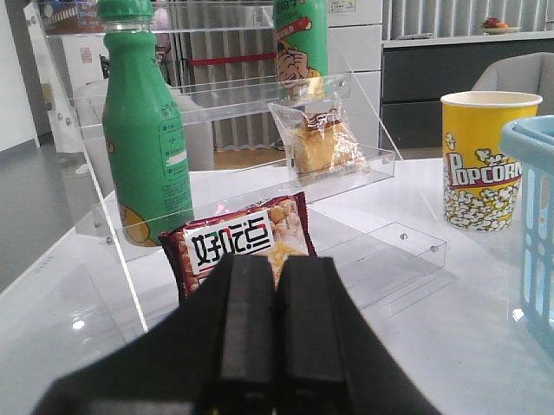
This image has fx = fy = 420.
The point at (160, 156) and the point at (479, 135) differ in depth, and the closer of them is the point at (160, 156).
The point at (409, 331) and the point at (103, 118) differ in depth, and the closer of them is the point at (103, 118).
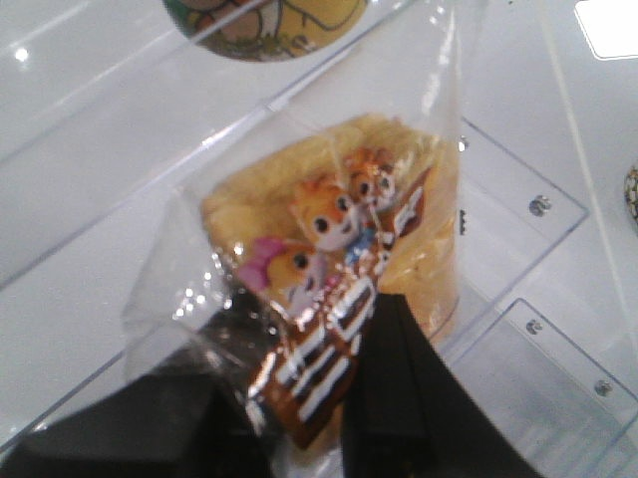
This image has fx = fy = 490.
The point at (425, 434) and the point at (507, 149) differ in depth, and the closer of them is the point at (425, 434).
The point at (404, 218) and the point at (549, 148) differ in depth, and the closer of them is the point at (404, 218).
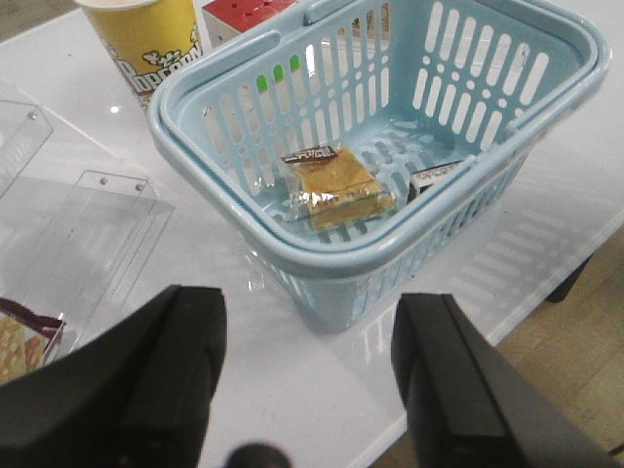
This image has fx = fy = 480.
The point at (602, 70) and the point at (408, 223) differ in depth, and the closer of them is the point at (408, 223).
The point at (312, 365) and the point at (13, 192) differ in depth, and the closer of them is the point at (312, 365).
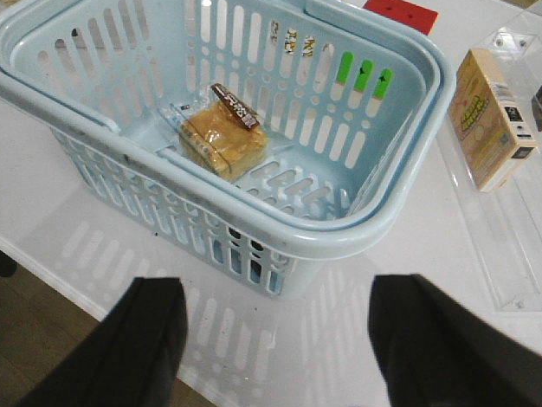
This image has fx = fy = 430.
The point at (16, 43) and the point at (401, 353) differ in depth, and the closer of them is the point at (401, 353).
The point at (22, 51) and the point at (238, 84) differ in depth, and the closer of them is the point at (22, 51).
